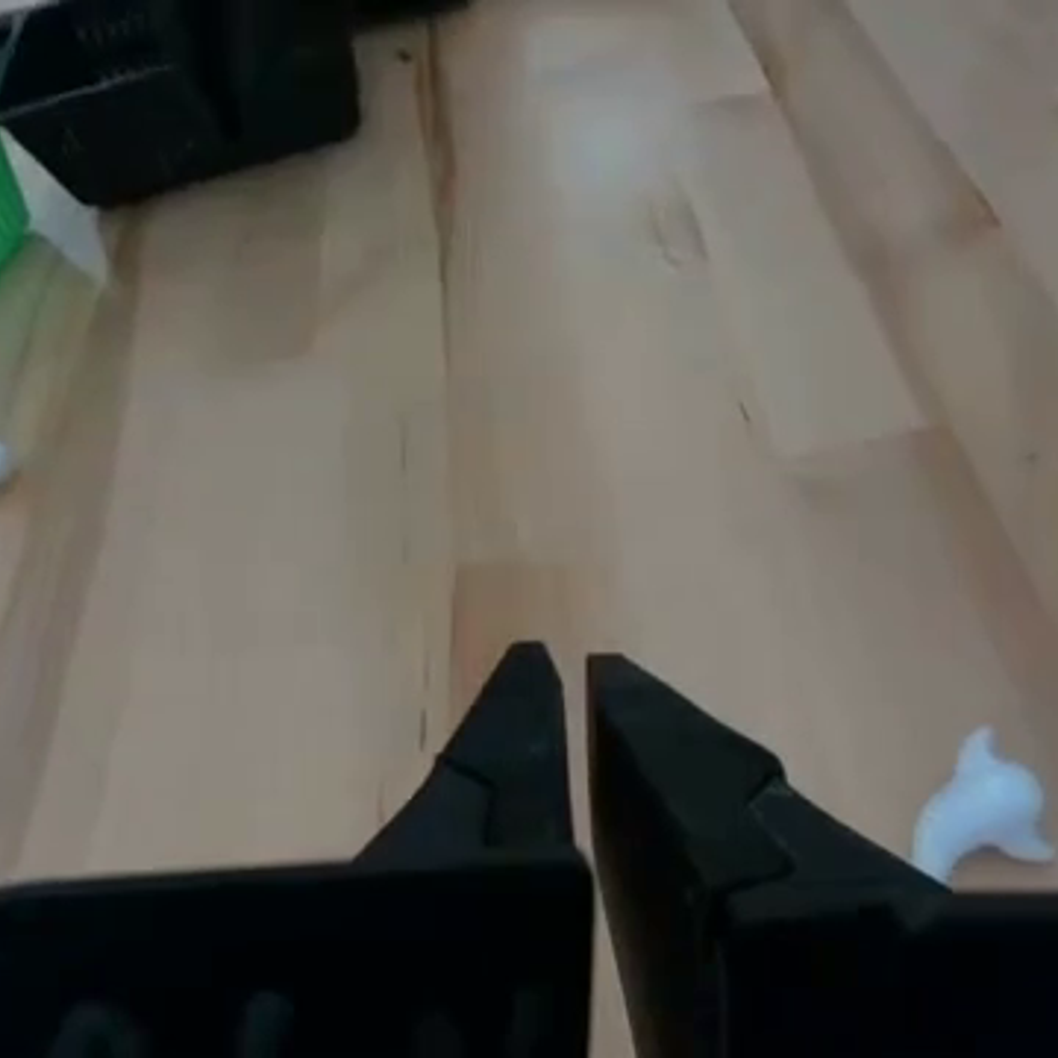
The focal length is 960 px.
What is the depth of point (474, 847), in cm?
6.2
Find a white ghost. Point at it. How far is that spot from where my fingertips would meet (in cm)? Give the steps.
Where the fingertips would meet: at (623, 704), depth ≈ 11.0 cm
White ghost: at (983, 812), depth ≈ 18.6 cm
Ahead = object depth - fingertip depth = 18.6 - 11.0 = 7.6 cm
Right of the fingertips ≈ 7.8 cm
Down from the fingertips ≈ 3.5 cm
Distance = √(ahead² + right² + down²) = √(7.6² + 7.8² + 3.5²) = 11.4 cm
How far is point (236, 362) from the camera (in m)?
0.333
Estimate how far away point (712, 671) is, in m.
0.225
